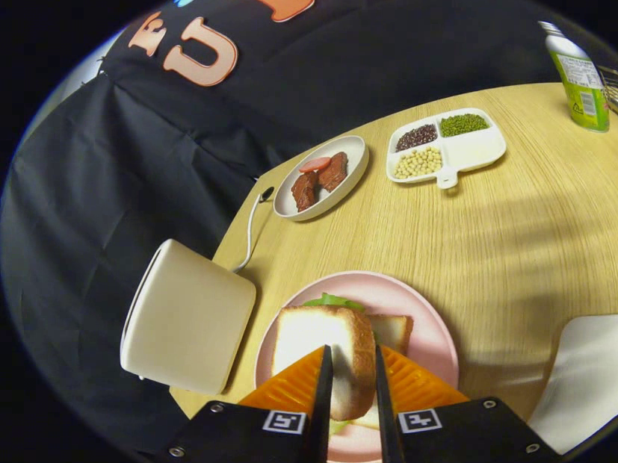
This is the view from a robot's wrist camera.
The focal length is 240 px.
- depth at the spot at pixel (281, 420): 5.8 centimeters.
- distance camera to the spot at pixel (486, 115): 23.3 centimeters.
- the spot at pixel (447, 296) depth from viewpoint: 16.8 centimeters.
